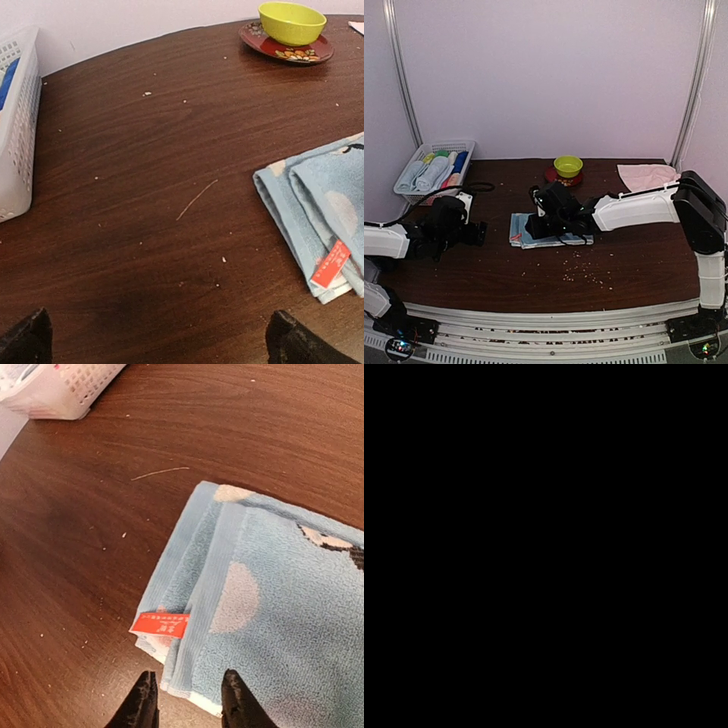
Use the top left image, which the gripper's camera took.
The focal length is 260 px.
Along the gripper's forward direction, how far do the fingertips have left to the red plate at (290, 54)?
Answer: Approximately 32.2 centimeters.
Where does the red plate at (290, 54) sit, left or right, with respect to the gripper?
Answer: Right.
